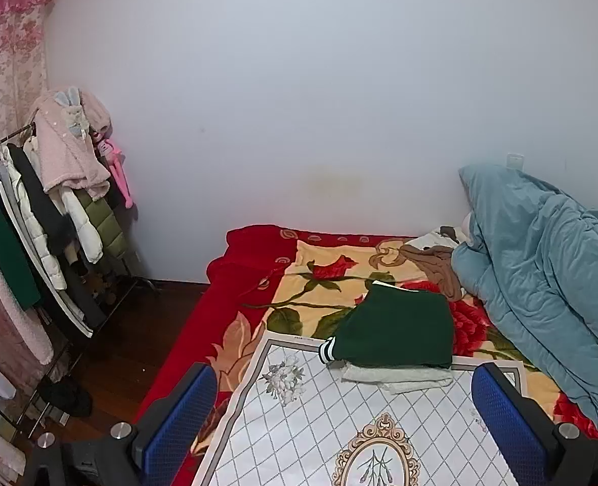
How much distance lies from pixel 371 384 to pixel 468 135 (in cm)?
94.0

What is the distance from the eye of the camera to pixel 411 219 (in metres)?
1.261

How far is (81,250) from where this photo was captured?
4.025 feet

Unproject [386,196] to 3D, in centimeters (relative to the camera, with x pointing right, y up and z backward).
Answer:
(35.7, 19.5, -124.1)

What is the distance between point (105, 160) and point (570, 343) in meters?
2.077

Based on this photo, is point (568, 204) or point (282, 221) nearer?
point (568, 204)

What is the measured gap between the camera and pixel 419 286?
100.9 cm

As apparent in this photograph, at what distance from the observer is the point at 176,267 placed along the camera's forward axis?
5.766 feet

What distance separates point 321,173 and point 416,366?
0.853 metres

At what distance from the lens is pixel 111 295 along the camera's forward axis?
171.2cm

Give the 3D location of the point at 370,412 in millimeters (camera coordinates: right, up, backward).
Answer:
(161, -399, -643)

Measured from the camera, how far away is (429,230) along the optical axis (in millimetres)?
1257

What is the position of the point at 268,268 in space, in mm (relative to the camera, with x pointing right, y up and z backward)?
(-119, -95, -1197)

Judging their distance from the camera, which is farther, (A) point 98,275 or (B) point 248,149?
(A) point 98,275

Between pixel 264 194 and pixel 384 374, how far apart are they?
94.9 cm

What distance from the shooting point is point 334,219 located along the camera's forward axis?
4.488ft

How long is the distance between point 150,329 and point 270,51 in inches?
59.03

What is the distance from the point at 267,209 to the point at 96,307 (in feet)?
3.265

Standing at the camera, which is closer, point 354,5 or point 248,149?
point 354,5

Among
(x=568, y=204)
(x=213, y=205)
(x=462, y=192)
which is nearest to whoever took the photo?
(x=568, y=204)

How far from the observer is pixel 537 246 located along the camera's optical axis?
0.759 meters

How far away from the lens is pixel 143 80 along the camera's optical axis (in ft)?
3.927

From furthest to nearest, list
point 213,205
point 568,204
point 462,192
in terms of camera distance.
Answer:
1. point 213,205
2. point 462,192
3. point 568,204
